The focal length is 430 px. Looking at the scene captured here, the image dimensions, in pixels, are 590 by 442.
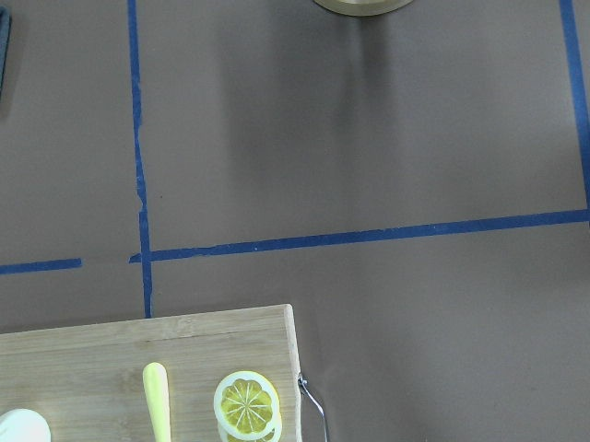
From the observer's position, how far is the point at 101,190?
435mm

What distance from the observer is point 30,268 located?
447mm

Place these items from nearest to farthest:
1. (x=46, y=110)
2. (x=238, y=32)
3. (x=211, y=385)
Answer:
1. (x=211, y=385)
2. (x=238, y=32)
3. (x=46, y=110)

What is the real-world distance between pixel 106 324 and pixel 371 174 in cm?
28.9

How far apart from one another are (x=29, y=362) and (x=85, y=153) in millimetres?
217

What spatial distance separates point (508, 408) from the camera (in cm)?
35.4

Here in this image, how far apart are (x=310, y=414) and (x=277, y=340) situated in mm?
73

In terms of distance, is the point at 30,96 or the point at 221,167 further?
the point at 30,96

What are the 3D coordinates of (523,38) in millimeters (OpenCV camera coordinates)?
(195, -156, 365)

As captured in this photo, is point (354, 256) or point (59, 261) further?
point (59, 261)

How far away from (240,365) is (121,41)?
1.129ft

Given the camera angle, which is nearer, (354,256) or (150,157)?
(354,256)

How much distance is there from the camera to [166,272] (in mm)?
417

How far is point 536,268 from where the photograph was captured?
355 mm

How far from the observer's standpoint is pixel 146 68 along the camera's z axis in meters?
0.431

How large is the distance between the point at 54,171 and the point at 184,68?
0.575ft

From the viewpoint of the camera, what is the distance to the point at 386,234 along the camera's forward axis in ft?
1.243

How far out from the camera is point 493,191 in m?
0.364

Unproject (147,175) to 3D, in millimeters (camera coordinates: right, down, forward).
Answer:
(-148, -44, 425)

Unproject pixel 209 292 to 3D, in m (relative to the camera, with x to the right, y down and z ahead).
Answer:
(-0.083, 0.070, 0.407)

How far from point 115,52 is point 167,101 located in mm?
81

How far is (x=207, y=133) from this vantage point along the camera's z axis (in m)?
0.415

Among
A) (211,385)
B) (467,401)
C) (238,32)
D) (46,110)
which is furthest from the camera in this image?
(46,110)
